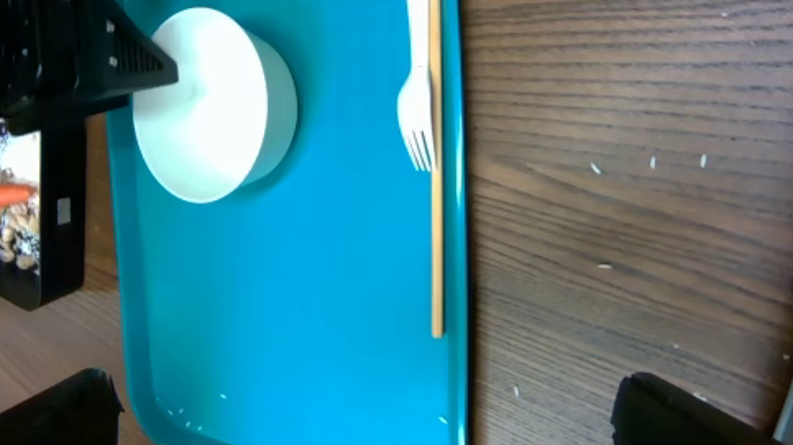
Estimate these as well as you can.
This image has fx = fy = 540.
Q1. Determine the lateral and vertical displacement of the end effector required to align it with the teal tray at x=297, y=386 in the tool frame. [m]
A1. Left 0.048m, then down 0.199m

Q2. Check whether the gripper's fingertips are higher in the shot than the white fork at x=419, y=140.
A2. No

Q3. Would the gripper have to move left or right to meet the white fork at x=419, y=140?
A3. Right

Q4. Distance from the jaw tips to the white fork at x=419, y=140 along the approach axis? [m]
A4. 0.211m

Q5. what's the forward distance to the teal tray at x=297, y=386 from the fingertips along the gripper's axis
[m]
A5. 0.214m

